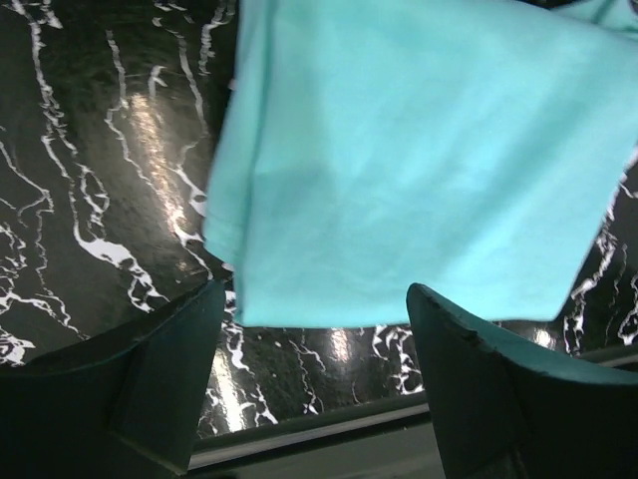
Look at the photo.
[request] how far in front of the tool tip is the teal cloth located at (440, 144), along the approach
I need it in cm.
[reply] about 10 cm
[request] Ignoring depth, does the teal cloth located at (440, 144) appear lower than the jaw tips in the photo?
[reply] no
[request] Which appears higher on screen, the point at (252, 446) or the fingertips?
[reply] the fingertips
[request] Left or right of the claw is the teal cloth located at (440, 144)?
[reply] right
